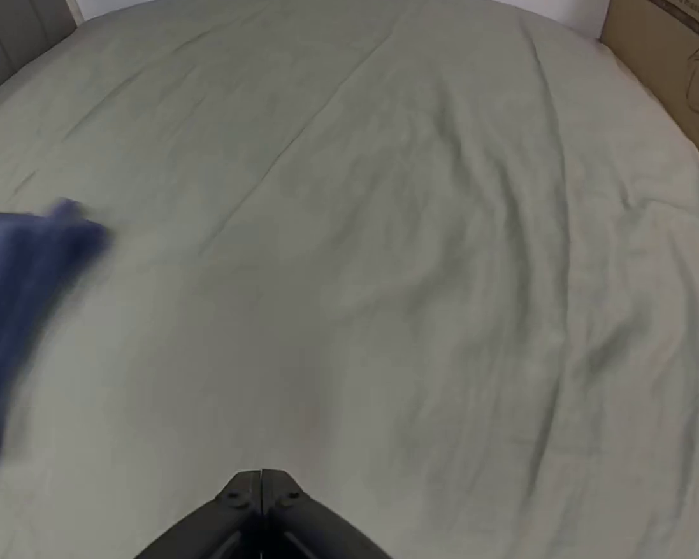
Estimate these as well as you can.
How far is it from the point at x=271, y=244 over to the point at x=102, y=354 (inches)?
Answer:
Around 4.7 inches.
How far is it from the point at x=369, y=489 over to the point at x=266, y=74 (inches)?
Answer:
Around 15.0 inches.
How far is it from the point at x=28, y=511 over to the point at x=538, y=549 (inches)?
Answer:
Around 10.4 inches.
